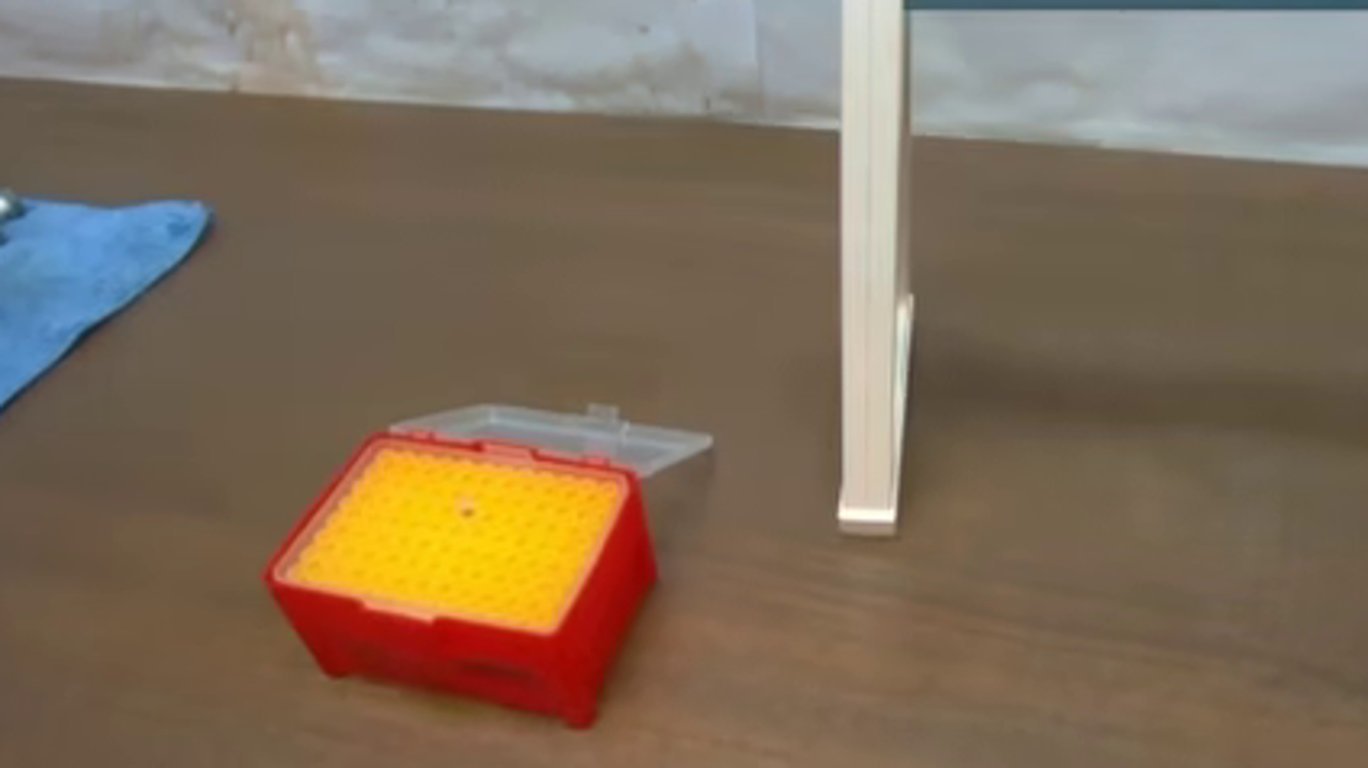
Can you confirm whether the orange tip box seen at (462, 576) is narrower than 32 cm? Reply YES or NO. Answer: YES
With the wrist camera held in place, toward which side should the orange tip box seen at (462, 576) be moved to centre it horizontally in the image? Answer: right
